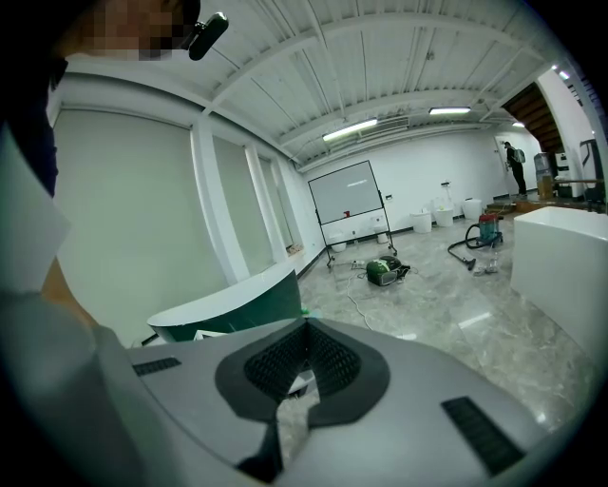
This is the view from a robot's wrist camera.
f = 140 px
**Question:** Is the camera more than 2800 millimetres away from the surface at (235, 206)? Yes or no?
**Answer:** no

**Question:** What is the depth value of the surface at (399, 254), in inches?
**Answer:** 89.4 inches

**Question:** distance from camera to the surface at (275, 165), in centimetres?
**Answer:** 298.2 centimetres

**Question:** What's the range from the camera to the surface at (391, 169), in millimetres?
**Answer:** 3450 millimetres

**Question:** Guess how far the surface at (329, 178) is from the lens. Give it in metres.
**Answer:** 2.606 metres

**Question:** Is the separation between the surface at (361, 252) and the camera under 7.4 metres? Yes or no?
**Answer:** yes

